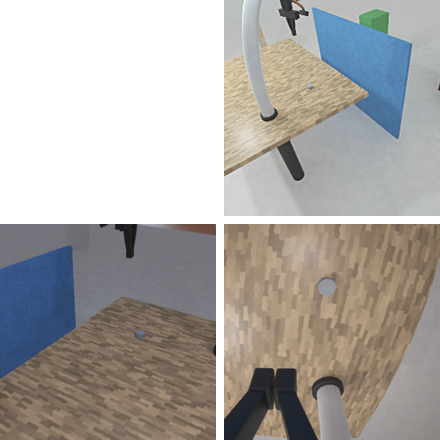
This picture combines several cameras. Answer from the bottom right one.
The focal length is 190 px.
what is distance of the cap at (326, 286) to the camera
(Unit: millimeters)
Around 366 millimeters.
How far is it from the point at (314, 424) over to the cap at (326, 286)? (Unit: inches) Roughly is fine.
Around 19 inches.
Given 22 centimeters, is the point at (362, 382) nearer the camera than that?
No.
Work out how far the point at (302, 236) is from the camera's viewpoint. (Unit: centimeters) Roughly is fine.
Around 33 centimeters.
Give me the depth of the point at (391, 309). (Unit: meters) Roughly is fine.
Around 0.44 meters.
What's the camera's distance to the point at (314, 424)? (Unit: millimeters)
Around 609 millimeters.
